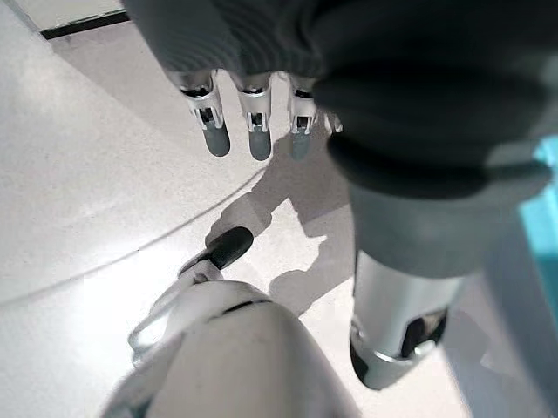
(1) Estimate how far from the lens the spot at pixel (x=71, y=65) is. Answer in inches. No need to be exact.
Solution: 24 inches
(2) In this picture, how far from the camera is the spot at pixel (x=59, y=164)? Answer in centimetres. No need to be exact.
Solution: 62 centimetres
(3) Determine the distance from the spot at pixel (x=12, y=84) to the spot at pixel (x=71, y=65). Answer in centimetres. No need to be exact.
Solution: 13 centimetres
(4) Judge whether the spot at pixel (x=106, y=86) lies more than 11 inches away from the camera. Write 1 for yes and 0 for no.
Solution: 1
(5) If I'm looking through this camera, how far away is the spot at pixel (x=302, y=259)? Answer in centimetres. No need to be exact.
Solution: 74 centimetres
